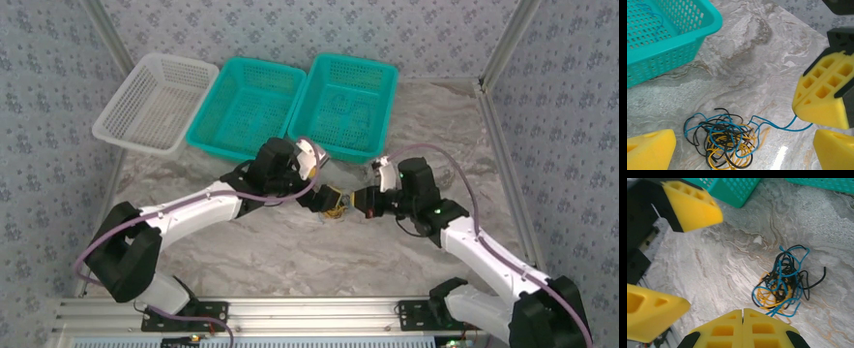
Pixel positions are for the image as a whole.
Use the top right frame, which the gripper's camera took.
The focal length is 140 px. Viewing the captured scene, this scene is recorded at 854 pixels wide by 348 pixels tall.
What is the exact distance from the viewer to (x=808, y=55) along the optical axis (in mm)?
403

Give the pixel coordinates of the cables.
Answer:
(722, 141)

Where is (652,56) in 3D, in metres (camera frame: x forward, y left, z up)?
(0.151, 0.098, 0.031)

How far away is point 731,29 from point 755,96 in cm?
19.2

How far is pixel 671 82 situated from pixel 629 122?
3.36 inches

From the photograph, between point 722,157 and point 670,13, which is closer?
point 722,157

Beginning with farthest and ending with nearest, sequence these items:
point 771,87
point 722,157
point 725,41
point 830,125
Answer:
point 725,41, point 771,87, point 722,157, point 830,125

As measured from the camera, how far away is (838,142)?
0.072 m

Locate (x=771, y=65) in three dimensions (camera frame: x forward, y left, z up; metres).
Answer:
(0.340, -0.071, 0.048)

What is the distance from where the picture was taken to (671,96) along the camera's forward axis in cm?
23.7

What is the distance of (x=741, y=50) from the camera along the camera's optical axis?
335mm

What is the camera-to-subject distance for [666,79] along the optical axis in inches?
9.78

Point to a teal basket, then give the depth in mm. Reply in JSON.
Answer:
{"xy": [662, 60], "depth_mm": 201}

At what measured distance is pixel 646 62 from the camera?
0.585ft

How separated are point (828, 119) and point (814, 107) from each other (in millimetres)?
15

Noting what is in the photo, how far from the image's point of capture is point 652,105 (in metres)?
0.222

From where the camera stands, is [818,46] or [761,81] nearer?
[761,81]

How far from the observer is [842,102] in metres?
0.097

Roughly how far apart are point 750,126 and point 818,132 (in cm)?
17.2
